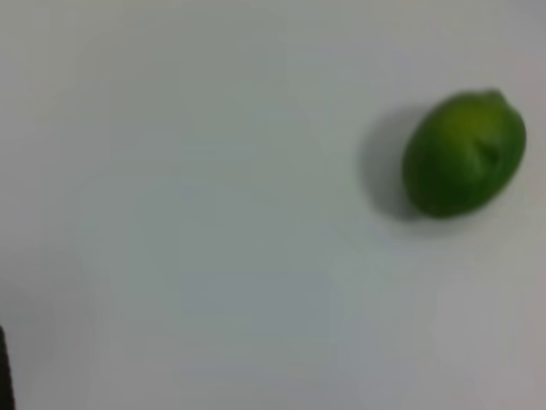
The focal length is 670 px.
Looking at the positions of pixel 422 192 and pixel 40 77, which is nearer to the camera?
pixel 422 192

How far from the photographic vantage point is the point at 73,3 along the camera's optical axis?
0.52m

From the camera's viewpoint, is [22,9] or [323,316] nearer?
[323,316]

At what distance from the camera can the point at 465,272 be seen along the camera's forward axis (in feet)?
1.45

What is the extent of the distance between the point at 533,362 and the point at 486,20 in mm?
236

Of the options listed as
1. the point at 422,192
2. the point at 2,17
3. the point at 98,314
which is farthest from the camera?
the point at 2,17

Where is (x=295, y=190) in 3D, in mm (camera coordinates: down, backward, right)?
(-10, -465, 15)

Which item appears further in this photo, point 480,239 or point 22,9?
point 22,9

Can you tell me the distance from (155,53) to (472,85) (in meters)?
0.23

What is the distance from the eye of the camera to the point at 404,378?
427mm

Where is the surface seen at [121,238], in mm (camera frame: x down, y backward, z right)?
(24, -466, -106)

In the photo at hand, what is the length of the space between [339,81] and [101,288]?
0.22 meters

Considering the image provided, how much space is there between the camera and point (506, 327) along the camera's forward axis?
0.43 meters

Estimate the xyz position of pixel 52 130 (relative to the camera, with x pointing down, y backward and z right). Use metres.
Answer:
(-0.054, -0.488, -0.161)

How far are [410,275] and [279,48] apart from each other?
0.616 ft

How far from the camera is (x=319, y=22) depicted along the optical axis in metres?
0.49

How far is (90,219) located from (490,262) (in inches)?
10.71

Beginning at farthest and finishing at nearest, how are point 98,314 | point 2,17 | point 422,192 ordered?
point 2,17 > point 98,314 > point 422,192

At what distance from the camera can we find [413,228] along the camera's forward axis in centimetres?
45.2

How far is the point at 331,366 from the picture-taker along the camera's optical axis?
0.43 meters

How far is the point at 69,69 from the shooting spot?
500 millimetres

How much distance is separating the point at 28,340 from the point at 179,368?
106 mm

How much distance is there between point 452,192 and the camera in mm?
394
